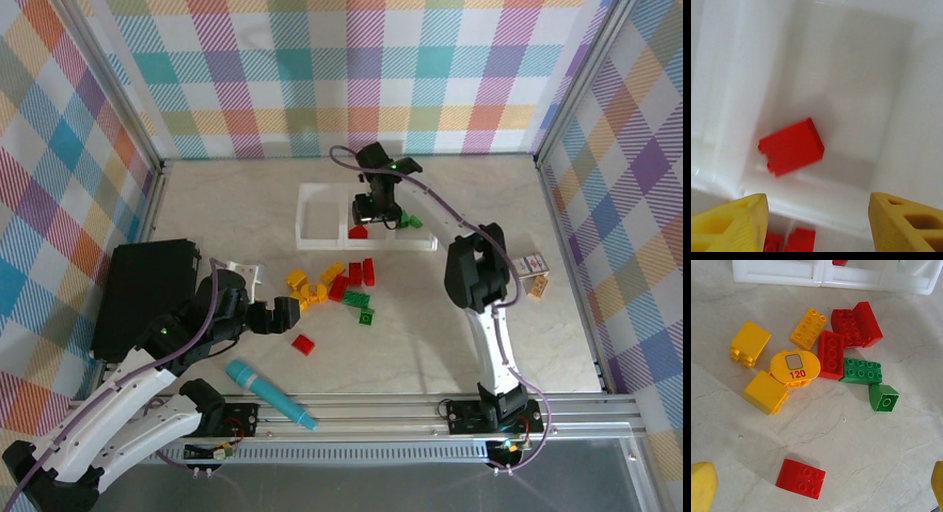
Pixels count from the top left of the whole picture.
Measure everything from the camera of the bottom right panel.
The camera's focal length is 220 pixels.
**Question:** To point the jaws dead-on at the lone red lego @ (800,478), how much should they move horizontally and vertically in the gripper frame in m? Reply in plain English.
**Answer:** Translate 0.024 m to the left and 0.120 m down.

**Question:** From the tips of the fingers, how far forward along the approach axis is the lone red lego @ (800,478) in m? Reply in plain English.
**Answer:** 0.105 m more.

